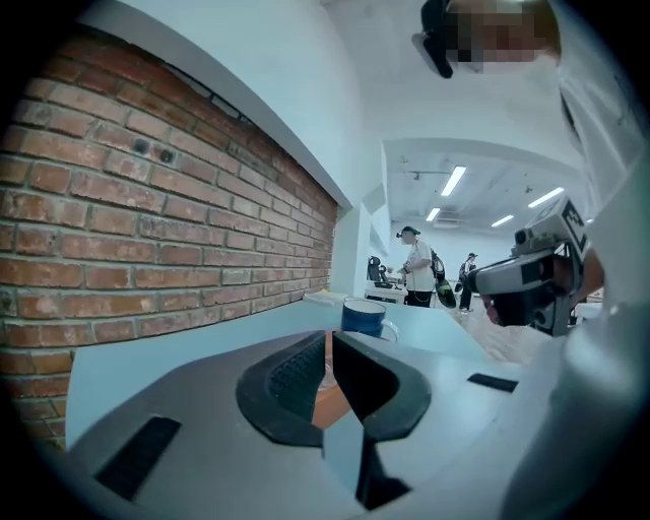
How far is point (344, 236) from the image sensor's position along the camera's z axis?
3.741 feet

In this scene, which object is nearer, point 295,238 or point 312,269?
point 295,238

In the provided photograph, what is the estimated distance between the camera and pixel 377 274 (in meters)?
2.647

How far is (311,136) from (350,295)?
97.9 cm

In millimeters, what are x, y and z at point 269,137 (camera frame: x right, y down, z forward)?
(-234, -487, 498)

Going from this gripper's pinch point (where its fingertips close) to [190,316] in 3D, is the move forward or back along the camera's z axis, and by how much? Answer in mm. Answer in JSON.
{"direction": "forward", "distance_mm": 210}

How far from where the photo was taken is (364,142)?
1133mm

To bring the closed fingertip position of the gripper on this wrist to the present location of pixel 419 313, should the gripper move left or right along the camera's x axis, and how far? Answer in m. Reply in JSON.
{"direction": "right", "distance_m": 0.498}

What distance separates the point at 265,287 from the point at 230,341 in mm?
275

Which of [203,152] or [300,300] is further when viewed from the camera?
[300,300]

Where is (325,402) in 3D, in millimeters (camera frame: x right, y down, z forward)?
(-3, 176, 148)

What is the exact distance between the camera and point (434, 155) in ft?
6.728

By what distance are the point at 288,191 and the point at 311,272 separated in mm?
466

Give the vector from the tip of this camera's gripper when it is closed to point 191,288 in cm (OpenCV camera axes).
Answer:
(-37.2, 2.6, 21.7)

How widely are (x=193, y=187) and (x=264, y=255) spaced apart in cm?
33.4

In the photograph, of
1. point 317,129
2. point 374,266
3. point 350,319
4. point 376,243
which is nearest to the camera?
point 350,319

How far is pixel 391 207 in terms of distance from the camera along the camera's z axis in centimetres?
463.5

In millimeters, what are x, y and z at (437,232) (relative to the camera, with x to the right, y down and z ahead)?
(3491, -877, 4301)

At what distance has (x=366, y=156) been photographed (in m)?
1.109

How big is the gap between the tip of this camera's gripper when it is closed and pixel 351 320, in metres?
0.130

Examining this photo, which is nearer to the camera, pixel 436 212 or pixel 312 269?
pixel 312 269

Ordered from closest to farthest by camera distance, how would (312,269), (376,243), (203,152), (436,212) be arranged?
(203,152), (312,269), (376,243), (436,212)

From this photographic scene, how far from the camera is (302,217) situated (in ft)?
2.524

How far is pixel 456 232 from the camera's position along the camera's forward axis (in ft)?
13.211

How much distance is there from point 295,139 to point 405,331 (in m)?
0.826

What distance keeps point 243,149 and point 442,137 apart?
1518 mm

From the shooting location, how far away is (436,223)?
14.122 feet
